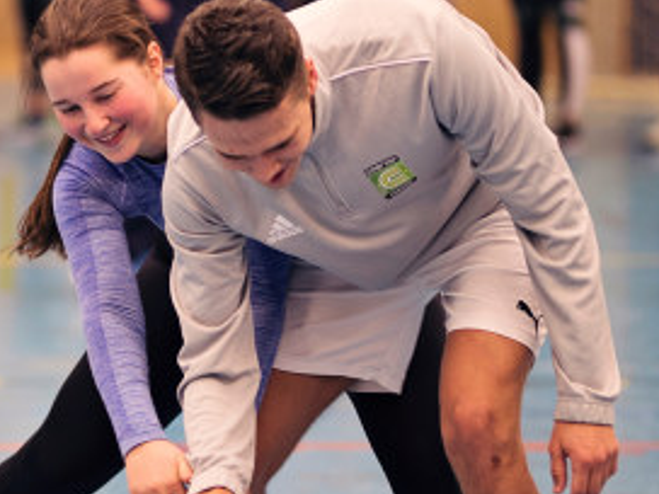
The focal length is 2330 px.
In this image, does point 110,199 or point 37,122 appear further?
point 37,122

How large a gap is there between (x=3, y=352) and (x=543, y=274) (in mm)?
3686

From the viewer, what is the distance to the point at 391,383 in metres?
3.66

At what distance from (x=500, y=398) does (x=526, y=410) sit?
2.99 meters

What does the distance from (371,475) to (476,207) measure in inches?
79.7

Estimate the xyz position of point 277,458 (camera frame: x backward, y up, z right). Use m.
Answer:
(-3.72, -0.34, -0.08)

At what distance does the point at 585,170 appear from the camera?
1115 centimetres

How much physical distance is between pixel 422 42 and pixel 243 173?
0.31m

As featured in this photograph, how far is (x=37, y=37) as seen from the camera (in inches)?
137

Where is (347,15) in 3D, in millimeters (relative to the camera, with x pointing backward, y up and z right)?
(-3395, 335, 25)

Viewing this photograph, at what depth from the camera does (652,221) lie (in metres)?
9.58

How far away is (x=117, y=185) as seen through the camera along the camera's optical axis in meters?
3.68

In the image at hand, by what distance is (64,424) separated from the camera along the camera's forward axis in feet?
12.6

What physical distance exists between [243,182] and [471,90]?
0.36 metres

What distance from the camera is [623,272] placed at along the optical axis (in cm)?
840

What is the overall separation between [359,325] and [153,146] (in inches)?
16.8

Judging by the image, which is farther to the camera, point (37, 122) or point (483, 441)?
point (37, 122)

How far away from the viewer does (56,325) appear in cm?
730

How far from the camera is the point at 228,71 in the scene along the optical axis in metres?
3.11

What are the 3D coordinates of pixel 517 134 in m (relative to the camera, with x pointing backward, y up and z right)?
(-3.36, 0.16, 0.27)
